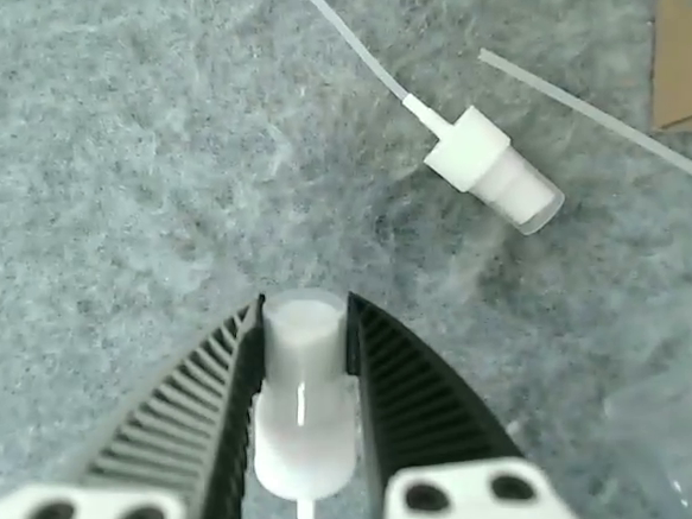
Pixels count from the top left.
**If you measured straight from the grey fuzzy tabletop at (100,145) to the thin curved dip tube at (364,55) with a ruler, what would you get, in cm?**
roughly 9.8 cm

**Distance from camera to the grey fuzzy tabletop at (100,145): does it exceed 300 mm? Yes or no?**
no

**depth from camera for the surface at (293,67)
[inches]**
roughly 7.2 in

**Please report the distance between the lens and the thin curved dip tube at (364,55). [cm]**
roughly 18.2 cm

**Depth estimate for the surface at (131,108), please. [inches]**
roughly 7.4 in

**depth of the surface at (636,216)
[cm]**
roughly 17.8 cm

